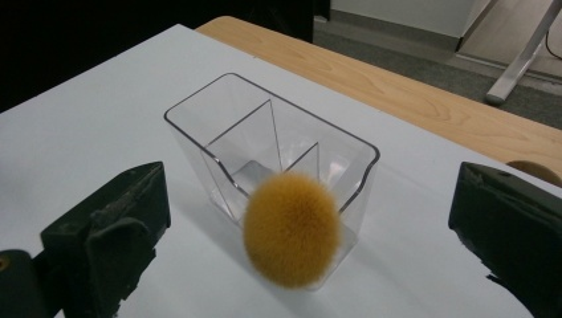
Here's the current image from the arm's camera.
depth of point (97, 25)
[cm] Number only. 83.0
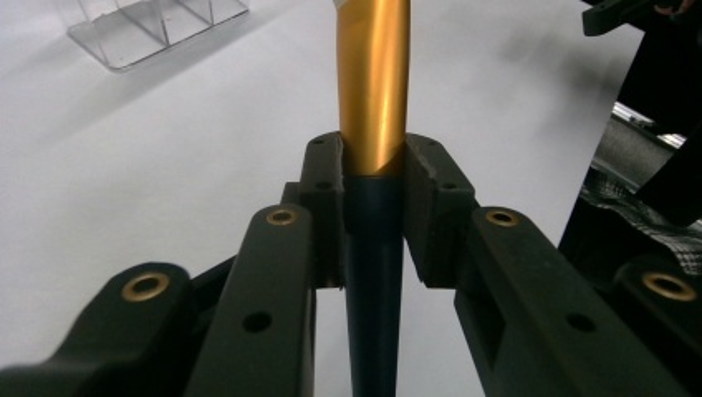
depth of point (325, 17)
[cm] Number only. 32.7
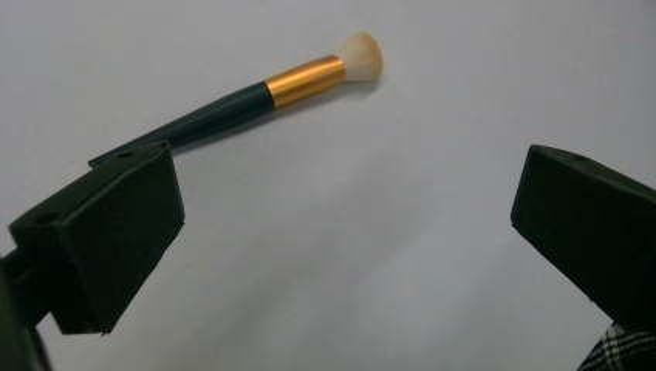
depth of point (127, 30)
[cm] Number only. 21.7
